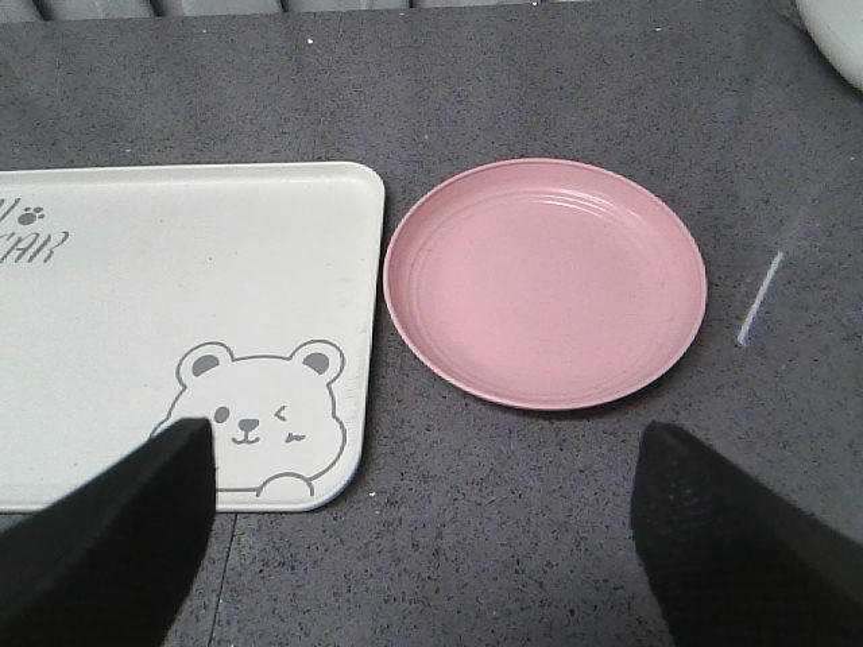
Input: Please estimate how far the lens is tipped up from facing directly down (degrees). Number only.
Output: 35
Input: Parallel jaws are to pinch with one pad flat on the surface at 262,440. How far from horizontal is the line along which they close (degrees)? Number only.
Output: 90
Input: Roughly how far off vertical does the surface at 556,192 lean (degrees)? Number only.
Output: 62
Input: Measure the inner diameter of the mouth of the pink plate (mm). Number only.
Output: 189
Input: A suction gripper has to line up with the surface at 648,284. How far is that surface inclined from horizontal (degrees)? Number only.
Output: 23
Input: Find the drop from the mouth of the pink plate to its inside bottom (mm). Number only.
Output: 22
